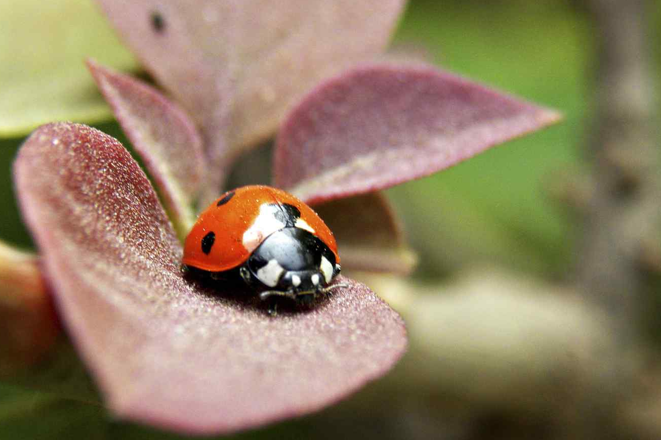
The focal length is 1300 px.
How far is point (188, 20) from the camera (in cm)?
5.5
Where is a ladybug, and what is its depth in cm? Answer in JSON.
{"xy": [264, 244], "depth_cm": 5.1}
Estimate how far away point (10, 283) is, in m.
0.05
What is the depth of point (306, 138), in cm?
5.2
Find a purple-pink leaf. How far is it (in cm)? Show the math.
Pixel: (172, 313)
Endpoints: (15, 182), (327, 403)
Span in pixels = √((327 - 15)² + (403 - 182)²) = 382 px
Physical span ≈ 1.2 cm
Distance = focal length × physical span / span in pixels = 1300 × 1.2 / 382 = 4.1 cm
